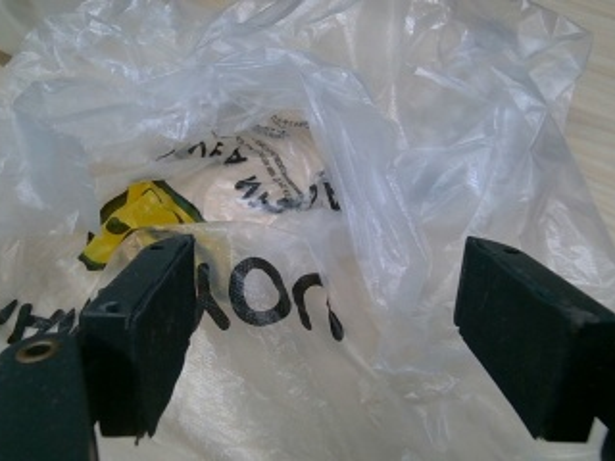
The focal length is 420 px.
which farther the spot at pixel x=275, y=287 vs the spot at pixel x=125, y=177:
spot at pixel x=125, y=177
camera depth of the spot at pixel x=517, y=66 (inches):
7.6
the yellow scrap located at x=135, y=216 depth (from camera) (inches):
7.1
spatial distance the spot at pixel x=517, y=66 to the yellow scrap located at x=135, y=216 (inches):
7.3
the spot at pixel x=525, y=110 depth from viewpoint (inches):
7.4
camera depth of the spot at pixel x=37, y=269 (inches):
7.8
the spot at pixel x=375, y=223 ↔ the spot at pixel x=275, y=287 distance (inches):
1.9
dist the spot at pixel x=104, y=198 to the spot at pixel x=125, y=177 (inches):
0.6
